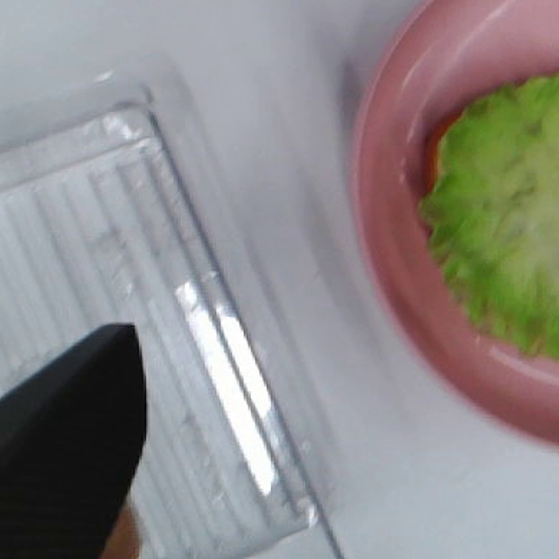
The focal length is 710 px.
Q: In the direction the gripper is pointing, how far off is the plate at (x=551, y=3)? Give it in centimeters.
A: 19.6
Q: Which way should the end effector shift to line up with the plate, left or right?
A: right
Q: Camera frame question: should the TCP go up or down to point at the plate?
A: up
